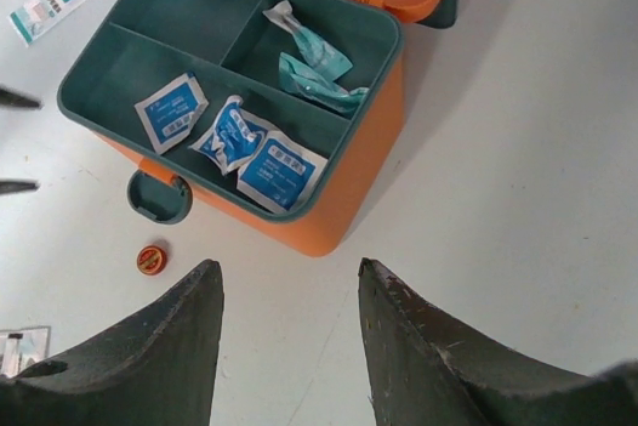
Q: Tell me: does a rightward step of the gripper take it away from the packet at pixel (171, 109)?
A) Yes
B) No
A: A
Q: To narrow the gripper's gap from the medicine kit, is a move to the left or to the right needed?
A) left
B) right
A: A
